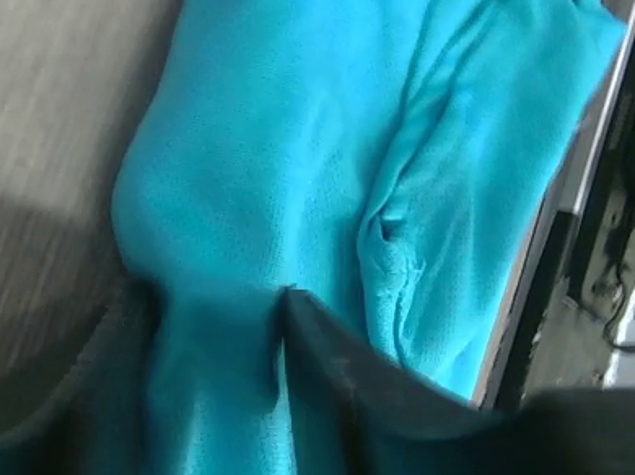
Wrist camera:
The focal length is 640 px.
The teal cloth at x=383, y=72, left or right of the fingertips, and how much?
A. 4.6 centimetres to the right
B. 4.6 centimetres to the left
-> A. 4.6 centimetres to the right
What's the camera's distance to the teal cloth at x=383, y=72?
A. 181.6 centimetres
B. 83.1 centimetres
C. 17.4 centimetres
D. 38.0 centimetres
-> C. 17.4 centimetres
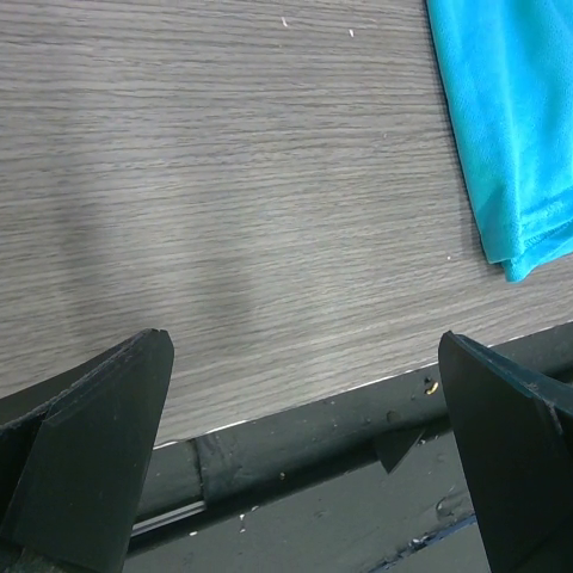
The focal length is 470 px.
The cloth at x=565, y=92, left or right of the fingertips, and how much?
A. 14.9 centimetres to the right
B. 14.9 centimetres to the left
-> A. 14.9 centimetres to the right
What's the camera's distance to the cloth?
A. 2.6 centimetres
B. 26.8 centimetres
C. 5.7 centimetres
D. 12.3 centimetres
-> B. 26.8 centimetres
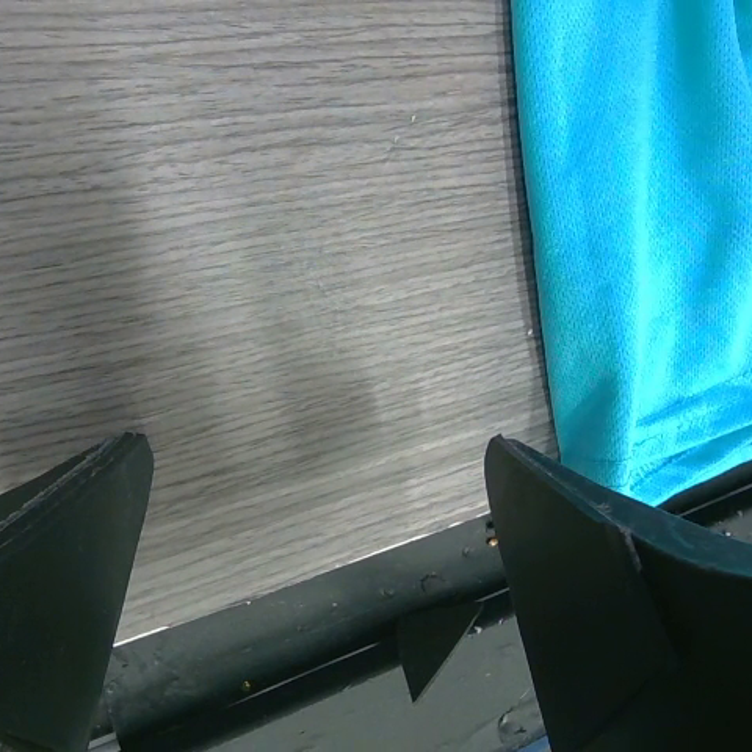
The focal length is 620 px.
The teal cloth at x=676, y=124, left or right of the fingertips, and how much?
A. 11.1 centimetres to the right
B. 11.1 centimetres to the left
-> A. 11.1 centimetres to the right
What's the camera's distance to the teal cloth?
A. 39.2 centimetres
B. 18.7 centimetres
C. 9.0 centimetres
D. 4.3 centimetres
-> B. 18.7 centimetres
